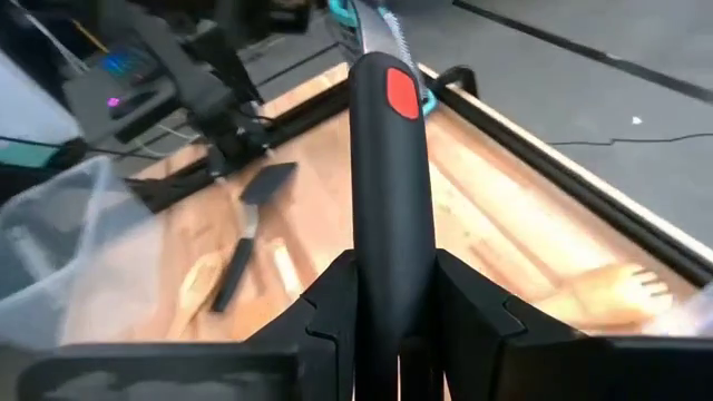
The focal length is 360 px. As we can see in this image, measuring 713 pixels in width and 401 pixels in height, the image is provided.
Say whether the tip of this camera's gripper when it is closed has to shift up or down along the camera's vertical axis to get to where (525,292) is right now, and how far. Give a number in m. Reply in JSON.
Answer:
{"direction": "down", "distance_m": 0.079}

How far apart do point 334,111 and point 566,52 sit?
202.2 cm

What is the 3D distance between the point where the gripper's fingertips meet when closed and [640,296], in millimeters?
354

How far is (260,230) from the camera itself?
57.4 cm

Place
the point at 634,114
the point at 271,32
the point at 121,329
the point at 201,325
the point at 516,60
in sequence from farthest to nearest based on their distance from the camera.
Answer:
the point at 516,60, the point at 634,114, the point at 121,329, the point at 201,325, the point at 271,32

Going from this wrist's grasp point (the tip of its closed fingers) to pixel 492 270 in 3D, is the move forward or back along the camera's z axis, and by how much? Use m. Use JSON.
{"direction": "forward", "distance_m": 0.301}

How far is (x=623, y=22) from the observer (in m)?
2.164

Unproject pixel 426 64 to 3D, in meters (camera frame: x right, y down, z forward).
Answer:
(0.440, -0.950, 2.505)

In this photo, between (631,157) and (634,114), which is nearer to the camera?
(631,157)

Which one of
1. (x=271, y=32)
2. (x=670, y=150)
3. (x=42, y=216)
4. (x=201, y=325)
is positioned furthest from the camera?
(x=670, y=150)

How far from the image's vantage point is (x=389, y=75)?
0.107 metres

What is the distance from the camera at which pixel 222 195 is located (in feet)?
2.177

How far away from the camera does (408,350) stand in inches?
3.18

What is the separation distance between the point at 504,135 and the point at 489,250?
0.642ft

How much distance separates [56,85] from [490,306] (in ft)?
13.298

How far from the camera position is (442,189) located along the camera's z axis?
512mm

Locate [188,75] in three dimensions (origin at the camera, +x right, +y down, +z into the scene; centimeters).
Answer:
(-28.9, -20.8, 59.4)

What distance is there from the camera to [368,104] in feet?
0.343

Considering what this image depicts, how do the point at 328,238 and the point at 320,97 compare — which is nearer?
the point at 328,238

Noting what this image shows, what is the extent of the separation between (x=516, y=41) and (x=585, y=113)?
34.72 inches

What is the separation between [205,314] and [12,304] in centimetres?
20.4

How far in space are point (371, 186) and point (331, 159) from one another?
0.546m

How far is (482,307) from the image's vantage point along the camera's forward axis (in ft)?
0.226

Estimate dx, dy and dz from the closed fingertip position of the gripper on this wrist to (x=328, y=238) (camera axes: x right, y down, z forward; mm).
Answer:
(-60, 36, 409)

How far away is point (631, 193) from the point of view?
1.382 meters

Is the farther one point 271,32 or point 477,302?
point 271,32

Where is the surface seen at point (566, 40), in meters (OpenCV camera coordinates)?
(1.258, -0.989, 2.209)
